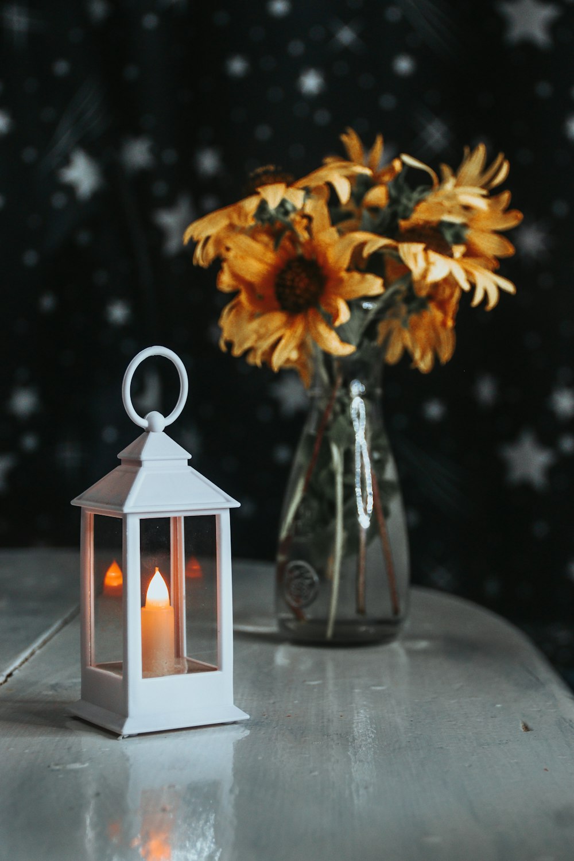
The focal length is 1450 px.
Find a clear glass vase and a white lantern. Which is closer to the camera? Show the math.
Clear glass vase: at (343, 516), depth ≈ 89.4 cm
White lantern: at (154, 585), depth ≈ 73.7 cm
Compare the depths: 73.7 < 89.4
Answer: white lantern
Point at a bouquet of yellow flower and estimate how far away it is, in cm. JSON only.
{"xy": [339, 328], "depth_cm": 90.0}
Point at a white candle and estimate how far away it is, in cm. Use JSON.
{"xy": [158, 630], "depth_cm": 73.3}
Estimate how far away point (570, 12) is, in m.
1.316
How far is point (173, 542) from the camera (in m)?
0.740
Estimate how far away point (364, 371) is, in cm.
91.3
